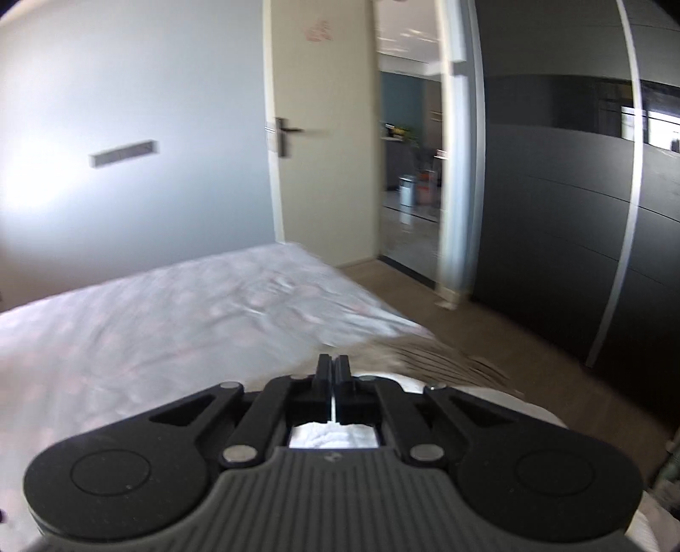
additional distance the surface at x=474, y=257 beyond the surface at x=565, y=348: 0.45 m.
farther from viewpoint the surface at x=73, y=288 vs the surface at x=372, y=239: The surface at x=372, y=239.
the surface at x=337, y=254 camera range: 2.27 m.
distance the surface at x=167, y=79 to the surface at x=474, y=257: 2.13 m.
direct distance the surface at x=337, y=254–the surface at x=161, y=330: 1.62 m.
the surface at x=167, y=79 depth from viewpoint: 1.45 m.
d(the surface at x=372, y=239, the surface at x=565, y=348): 1.58 m.
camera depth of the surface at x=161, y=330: 0.76 m.
